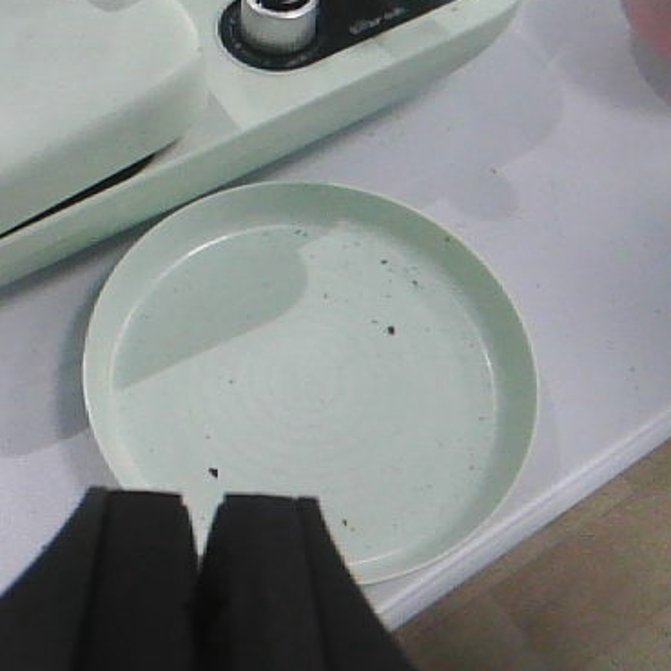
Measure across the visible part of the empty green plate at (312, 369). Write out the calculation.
Real size ≈ 18.5 cm
Edges: (95, 308), (533, 437)
Apparent size = √((533 − 95)² + (437 − 308)²) = 457 px
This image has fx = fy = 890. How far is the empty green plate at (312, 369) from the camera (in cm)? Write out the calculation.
Distance from the camera = focal length × real size / apparent size = 890 × 18.5 / 457 = 36.0 cm
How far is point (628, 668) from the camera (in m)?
1.062
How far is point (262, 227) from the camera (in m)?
0.411
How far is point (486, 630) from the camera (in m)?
1.080
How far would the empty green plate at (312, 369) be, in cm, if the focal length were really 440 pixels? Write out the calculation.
Distance from the camera = focal length × real size / apparent size = 440 × 18.5 / 457 = 17.8 cm
